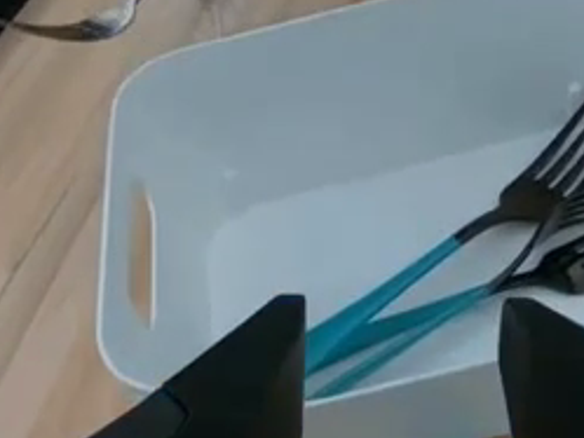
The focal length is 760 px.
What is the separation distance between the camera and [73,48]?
0.444 metres

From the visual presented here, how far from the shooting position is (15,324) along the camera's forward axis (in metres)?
0.313

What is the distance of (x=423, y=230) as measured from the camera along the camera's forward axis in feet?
0.953

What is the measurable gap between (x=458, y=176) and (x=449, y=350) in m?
0.081

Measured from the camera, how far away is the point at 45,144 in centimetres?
38.8

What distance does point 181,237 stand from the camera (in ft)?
0.961

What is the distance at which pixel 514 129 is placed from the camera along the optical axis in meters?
0.308

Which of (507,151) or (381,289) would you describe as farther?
(507,151)

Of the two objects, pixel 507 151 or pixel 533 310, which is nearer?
pixel 533 310

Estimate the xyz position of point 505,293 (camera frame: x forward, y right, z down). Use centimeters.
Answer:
(26.4, 7.6, 2.6)

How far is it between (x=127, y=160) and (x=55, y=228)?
0.101 m

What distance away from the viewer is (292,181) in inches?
12.40

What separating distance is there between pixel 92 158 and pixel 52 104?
0.059 metres

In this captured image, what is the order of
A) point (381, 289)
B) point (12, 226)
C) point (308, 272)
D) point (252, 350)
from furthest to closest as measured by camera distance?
point (12, 226)
point (308, 272)
point (381, 289)
point (252, 350)

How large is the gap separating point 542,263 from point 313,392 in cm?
9.3

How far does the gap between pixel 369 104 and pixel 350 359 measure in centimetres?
10.0

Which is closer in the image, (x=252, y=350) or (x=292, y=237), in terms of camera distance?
(x=252, y=350)

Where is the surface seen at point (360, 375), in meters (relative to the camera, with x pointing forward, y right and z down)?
(0.253, 0.023, 0.052)

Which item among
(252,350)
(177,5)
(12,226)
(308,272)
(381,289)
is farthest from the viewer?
(177,5)

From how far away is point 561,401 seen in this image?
0.271ft

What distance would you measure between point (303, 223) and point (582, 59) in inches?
5.03

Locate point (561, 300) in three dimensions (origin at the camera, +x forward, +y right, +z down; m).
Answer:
(0.257, 0.094, 0.028)

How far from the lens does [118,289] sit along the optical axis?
0.215 meters
